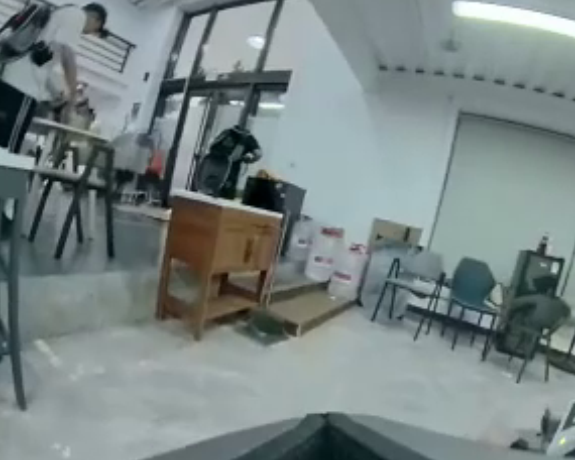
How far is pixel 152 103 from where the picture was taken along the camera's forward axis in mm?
6180

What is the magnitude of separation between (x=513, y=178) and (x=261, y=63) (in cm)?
426.0

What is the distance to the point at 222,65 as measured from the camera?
5.420m

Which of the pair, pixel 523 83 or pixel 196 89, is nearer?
pixel 523 83

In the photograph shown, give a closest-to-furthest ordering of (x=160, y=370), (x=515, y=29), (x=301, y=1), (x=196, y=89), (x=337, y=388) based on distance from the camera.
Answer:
(x=160, y=370) < (x=337, y=388) < (x=515, y=29) < (x=301, y=1) < (x=196, y=89)

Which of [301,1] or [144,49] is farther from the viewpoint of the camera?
[144,49]

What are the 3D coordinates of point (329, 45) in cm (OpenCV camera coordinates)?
(55.4, -263.2, 397.5)

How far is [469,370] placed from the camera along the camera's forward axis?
1.837 m

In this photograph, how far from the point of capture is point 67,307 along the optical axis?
1242 mm

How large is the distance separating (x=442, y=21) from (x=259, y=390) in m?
3.224

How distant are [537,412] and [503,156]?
2842 mm

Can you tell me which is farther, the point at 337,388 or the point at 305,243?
the point at 305,243

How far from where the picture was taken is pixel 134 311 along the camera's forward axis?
5.200 feet

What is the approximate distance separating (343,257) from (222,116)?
371.0cm

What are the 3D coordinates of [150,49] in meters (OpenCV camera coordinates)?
(-3.094, -4.041, 6.121)

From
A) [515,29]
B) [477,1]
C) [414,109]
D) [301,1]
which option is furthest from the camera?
[301,1]

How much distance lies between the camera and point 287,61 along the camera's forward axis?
471.1 centimetres

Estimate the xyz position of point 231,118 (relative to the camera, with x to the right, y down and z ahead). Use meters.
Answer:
(-0.996, -1.955, 5.187)

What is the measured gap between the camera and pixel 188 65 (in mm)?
5929

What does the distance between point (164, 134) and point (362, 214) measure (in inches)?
175.88

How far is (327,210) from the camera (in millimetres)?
3883

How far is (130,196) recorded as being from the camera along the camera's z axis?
5824mm

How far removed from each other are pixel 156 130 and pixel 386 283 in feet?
18.489
